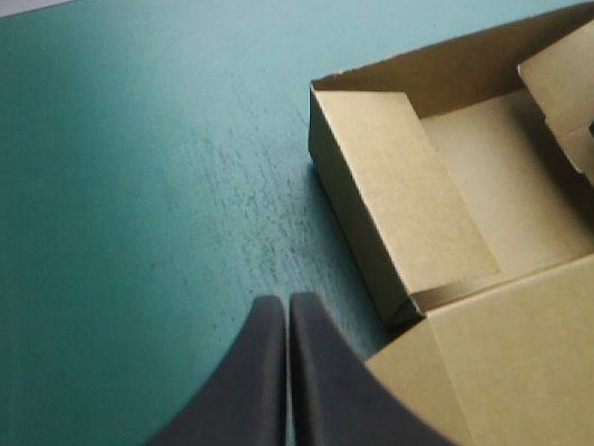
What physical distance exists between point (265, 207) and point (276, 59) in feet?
0.614

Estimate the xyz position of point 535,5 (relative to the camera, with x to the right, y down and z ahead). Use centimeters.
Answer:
(27.7, -25.4, 64.0)

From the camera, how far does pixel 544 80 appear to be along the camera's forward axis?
0.503 m

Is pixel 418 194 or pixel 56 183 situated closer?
pixel 418 194

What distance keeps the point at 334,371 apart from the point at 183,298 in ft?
1.351

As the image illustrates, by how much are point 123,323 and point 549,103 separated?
1.385ft

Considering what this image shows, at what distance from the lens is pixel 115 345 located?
0.464 metres

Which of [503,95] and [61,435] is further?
[503,95]

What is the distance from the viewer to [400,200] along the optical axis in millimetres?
420

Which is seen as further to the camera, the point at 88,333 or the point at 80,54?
the point at 80,54

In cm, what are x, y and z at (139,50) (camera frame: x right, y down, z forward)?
(-17.7, -19.4, 60.8)

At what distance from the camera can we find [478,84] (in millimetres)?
541

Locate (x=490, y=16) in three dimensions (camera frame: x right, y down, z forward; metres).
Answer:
(0.223, -0.239, 0.633)

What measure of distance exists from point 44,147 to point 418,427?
0.560 m

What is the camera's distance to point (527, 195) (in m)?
0.526

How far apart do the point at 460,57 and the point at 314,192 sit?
0.179 meters

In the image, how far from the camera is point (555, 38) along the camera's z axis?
1.688 ft

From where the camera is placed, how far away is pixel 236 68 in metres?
0.598

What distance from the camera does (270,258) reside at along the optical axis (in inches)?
19.64

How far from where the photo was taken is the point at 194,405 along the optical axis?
3.07 inches

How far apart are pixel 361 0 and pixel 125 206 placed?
367 mm
